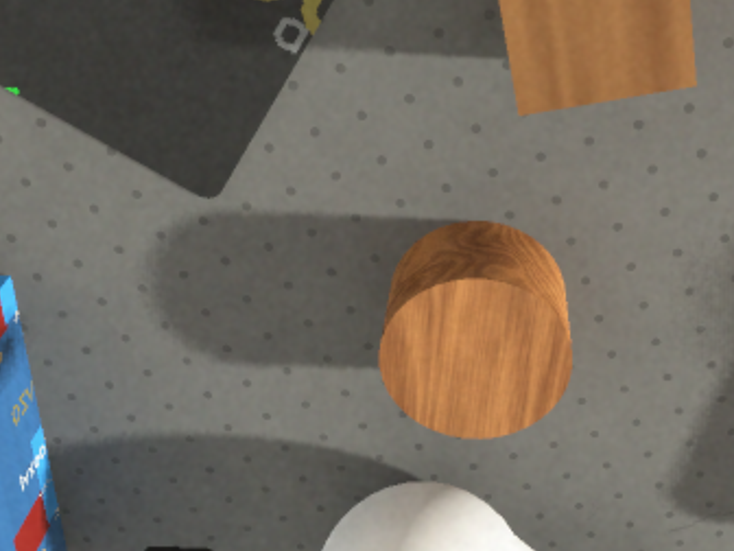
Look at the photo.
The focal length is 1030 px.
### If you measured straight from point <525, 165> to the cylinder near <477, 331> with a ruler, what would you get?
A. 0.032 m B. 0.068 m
A

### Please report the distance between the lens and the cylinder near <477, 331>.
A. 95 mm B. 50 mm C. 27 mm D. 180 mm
D

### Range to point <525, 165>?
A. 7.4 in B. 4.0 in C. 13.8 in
A

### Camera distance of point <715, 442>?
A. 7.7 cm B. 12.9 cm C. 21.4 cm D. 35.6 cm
C

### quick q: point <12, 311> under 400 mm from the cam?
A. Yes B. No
A

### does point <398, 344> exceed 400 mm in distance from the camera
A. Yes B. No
B

